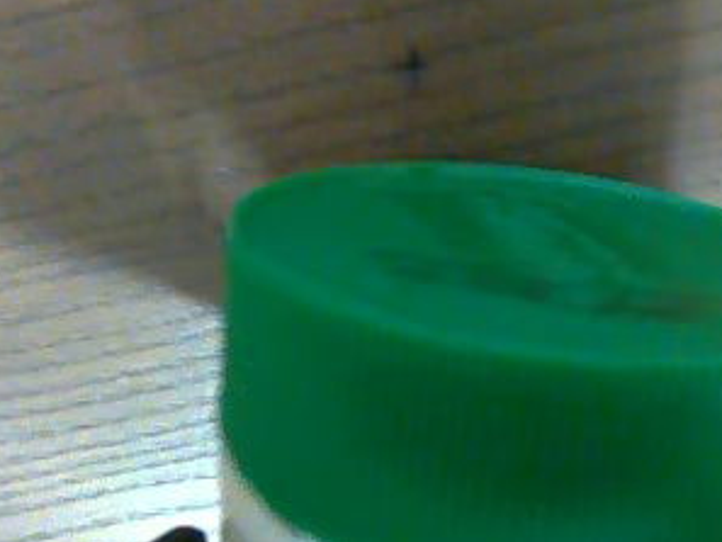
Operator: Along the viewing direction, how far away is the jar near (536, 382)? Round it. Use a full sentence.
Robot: The estimated depth of the jar near (536, 382) from the camera is 7 centimeters.
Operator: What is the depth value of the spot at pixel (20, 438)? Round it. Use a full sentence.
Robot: The camera's distance to the spot at pixel (20, 438) comes out to 14 centimeters.
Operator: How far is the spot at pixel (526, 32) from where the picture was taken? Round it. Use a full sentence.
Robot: Looking through the camera, the spot at pixel (526, 32) is about 11 centimeters away.
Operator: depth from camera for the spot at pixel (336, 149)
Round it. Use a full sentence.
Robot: From where the picture was taken, the spot at pixel (336, 149) is about 12 centimeters away.
